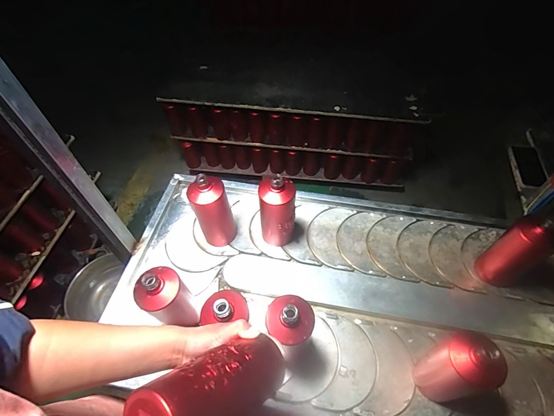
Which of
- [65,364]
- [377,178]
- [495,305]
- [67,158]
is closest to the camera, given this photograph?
[65,364]

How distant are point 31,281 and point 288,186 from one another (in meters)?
1.072

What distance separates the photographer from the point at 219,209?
81.3cm

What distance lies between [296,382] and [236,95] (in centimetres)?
123.3

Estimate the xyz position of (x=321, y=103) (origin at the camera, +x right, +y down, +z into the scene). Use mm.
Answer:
(209, -487, 1450)

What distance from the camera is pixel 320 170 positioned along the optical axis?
165.3cm

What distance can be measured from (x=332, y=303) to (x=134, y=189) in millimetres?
1393

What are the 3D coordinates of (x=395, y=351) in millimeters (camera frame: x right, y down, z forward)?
(244, 295, 640)

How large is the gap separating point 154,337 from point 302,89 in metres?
1.258

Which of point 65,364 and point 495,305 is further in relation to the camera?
point 495,305

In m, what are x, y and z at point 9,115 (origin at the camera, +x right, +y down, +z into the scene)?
(-0.380, -0.132, 0.443)

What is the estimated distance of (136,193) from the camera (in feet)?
5.529

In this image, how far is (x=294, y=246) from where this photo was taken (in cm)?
78.6

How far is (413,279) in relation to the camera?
720 mm

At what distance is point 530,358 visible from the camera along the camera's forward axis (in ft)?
2.048

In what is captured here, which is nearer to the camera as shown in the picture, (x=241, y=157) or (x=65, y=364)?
(x=65, y=364)

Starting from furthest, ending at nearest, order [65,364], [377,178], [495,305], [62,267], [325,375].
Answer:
[377,178]
[62,267]
[495,305]
[325,375]
[65,364]

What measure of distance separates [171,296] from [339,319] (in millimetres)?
355

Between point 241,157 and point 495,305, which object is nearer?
point 495,305

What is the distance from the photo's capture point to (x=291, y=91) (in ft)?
4.533

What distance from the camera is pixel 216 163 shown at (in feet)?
5.582

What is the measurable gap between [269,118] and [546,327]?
1130 millimetres

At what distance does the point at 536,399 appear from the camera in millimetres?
578
